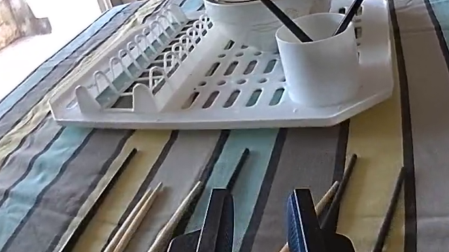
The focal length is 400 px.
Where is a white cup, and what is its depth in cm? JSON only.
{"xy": [323, 71], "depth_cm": 32.3}
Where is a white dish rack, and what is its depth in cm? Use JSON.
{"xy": [178, 74], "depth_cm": 43.8}
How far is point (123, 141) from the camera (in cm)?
37.8
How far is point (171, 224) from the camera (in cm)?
27.2
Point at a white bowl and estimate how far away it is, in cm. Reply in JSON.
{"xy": [246, 23], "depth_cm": 41.7}
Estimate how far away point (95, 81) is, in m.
0.47
